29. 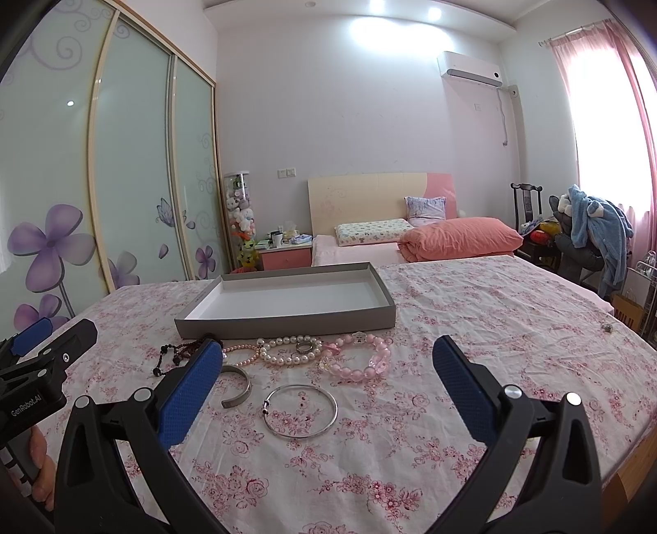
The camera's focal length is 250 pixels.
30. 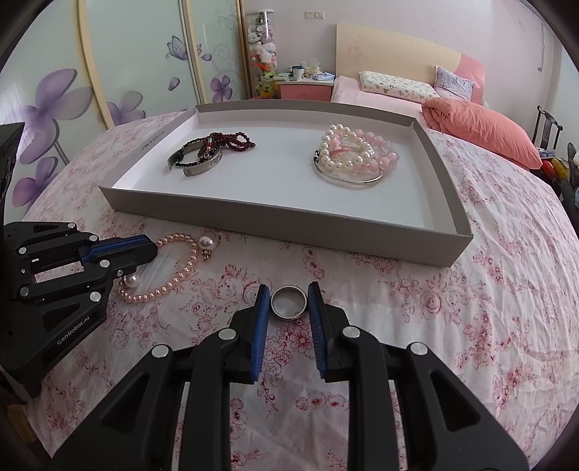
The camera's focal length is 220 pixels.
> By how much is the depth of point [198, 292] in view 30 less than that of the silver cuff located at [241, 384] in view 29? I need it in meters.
0.115 metres
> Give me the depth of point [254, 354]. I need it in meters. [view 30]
0.069 metres
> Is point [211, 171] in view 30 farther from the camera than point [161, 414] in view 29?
Yes
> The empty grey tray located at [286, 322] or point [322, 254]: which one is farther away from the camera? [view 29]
Point [322, 254]
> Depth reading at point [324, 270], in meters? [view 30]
0.138 metres
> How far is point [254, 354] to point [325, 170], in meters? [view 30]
0.172 metres
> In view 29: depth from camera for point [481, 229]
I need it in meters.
1.249 metres
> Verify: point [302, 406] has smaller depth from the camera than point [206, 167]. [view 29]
Yes
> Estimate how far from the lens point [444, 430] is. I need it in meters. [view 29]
0.164 metres
